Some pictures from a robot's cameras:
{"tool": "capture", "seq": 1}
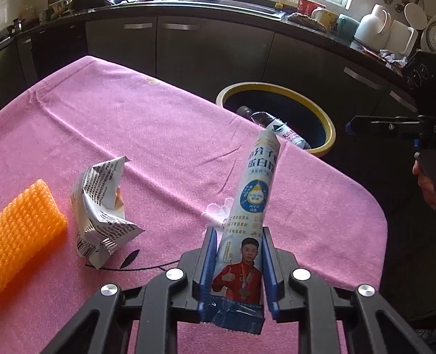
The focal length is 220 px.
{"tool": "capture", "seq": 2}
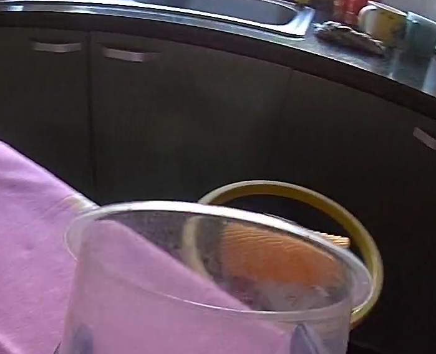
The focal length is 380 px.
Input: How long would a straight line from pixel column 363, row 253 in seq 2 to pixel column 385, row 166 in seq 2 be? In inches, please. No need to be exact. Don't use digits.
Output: Twelve inches
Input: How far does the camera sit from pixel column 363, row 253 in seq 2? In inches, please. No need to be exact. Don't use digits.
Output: Seventeen inches
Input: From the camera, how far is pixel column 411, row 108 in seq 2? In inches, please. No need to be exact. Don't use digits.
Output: Twenty-four inches
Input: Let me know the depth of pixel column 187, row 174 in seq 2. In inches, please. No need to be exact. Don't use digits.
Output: Thirty-three inches
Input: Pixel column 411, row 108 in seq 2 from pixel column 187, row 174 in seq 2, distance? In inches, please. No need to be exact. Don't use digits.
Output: Nineteen inches
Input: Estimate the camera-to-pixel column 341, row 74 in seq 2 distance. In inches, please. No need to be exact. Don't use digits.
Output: Twenty-four inches
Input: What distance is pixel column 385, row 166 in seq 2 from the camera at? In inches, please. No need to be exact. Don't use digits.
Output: Twenty-seven inches
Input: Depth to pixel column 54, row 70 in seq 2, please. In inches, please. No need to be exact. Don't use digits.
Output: Thirty-one inches
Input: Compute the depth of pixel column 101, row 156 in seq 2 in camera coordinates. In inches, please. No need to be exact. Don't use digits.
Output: Thirty-five inches
